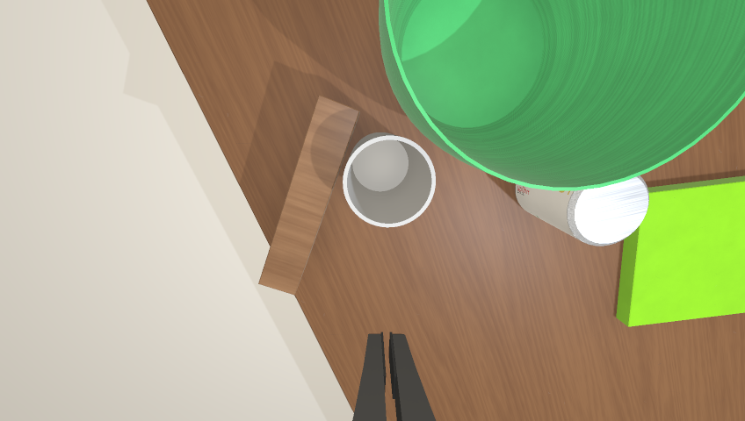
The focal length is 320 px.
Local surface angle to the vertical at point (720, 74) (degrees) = 0
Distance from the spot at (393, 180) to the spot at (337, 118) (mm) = 118
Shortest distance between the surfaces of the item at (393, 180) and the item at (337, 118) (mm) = 5
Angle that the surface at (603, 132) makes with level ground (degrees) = 86
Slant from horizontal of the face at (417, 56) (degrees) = 0
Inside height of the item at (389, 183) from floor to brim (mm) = 121
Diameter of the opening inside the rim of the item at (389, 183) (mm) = 68
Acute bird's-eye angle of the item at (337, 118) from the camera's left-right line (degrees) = 69
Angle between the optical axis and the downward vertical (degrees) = 16
